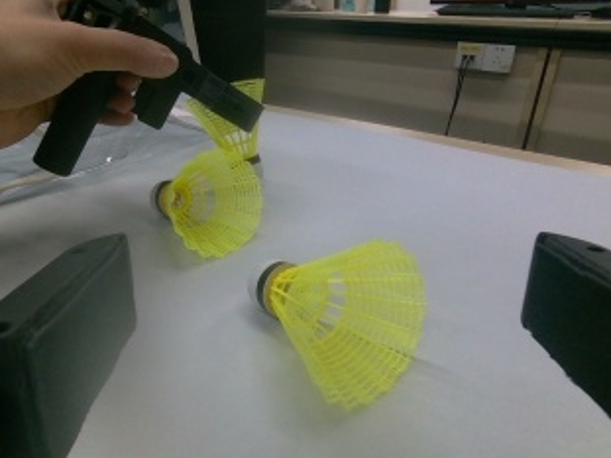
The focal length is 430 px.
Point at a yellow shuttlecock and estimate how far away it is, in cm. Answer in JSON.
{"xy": [344, 299], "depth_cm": 20.3}
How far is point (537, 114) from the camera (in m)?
1.35
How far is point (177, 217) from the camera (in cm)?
27.3
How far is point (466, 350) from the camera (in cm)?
19.3
